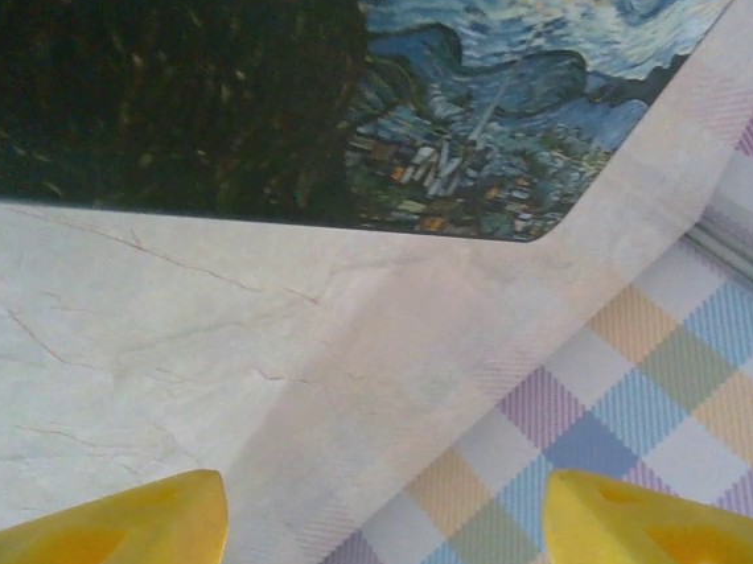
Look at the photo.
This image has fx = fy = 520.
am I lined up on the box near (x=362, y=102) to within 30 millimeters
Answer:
Nope.
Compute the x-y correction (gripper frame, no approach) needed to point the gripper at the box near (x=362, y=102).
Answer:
3 millimeters left / 65 millimeters up.
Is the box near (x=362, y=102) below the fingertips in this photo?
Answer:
Nope.
